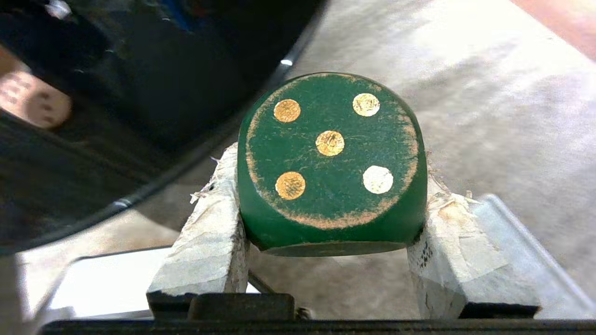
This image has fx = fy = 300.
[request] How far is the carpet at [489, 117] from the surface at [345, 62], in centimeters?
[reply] 39.3cm.
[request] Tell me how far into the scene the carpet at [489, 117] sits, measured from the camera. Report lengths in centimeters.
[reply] 71.6cm.
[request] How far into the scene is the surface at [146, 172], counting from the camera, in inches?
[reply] 12.6in.
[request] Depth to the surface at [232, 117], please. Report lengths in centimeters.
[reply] 32.6cm.
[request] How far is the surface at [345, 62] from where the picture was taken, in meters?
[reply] 0.846m.
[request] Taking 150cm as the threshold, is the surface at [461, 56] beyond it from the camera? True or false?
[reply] False.
